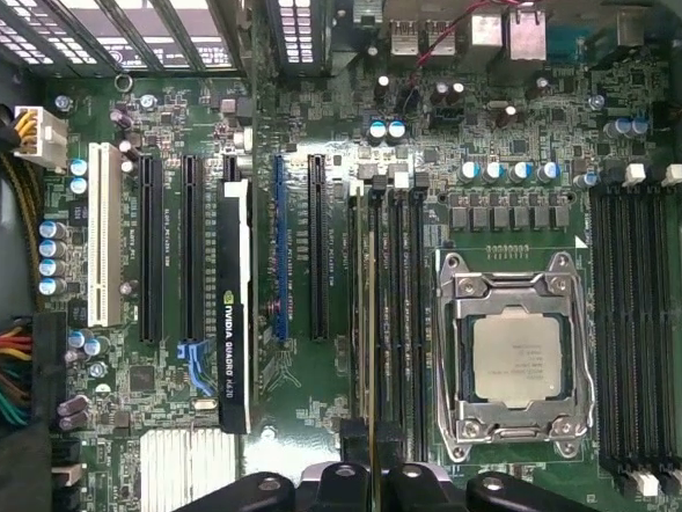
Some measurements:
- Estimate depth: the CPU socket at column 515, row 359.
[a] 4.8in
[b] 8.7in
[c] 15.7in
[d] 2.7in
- b
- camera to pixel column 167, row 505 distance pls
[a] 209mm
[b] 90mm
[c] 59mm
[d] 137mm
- a
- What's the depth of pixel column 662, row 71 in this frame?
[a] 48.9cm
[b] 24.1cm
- b
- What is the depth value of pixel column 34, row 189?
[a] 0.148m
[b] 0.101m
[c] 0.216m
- c
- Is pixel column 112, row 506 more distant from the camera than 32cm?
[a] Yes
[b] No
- b
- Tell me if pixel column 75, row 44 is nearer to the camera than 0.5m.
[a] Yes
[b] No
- a
